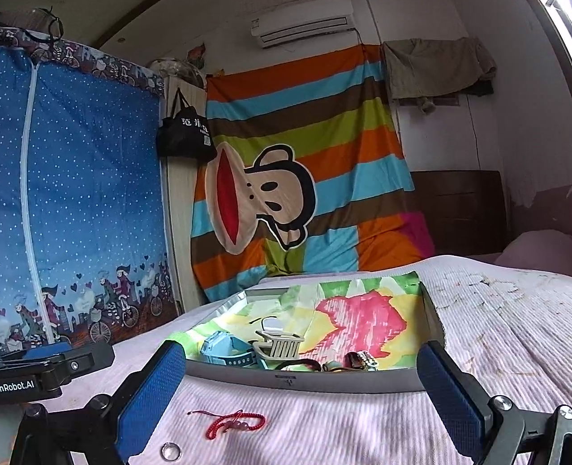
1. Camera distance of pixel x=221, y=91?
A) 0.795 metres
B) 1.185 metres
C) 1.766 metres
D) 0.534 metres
C
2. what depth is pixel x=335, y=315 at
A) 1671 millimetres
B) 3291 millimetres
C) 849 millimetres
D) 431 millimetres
D
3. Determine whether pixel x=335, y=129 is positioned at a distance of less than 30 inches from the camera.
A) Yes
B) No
B
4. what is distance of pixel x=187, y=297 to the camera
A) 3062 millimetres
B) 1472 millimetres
B
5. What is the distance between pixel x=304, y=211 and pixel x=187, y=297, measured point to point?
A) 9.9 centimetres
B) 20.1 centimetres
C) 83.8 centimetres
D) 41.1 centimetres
C
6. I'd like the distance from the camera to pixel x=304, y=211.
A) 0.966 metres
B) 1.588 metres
B
